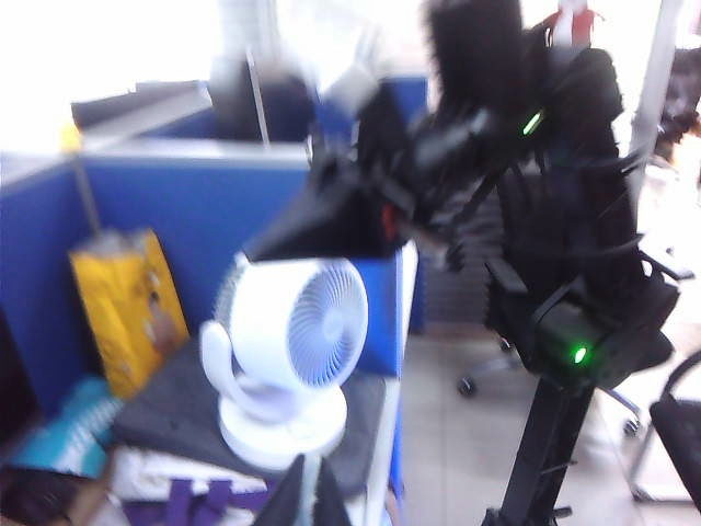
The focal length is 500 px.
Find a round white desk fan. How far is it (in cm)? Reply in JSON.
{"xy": [283, 340], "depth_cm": 63.7}
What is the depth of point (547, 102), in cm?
32.0
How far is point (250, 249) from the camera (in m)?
0.297
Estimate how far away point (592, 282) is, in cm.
43.6
